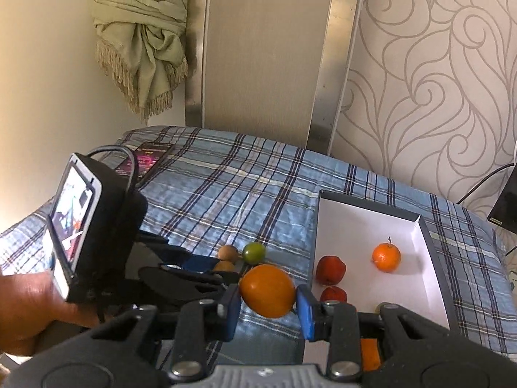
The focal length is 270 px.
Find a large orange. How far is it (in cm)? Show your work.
Location: (267, 289)
Endpoints: (251, 269), (286, 313)
Size in pixels = sqrt((286 - 251)**2 + (313 - 269)**2) = 56 px
Real size ~ 2.9 cm
Depth = focal length * real size / size in pixels = 270 * 2.9 / 56 = 14.0 cm
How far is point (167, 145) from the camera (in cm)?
52.6
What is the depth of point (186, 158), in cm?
50.5
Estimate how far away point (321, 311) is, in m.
0.097
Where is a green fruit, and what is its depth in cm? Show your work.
Location: (253, 254)
Endpoints: (242, 253), (265, 253)
Size in pixels = 265 - 242 = 23 px
Real size ~ 2.7 cm
Depth = focal length * real size / size in pixels = 270 * 2.7 / 23 = 31.7 cm
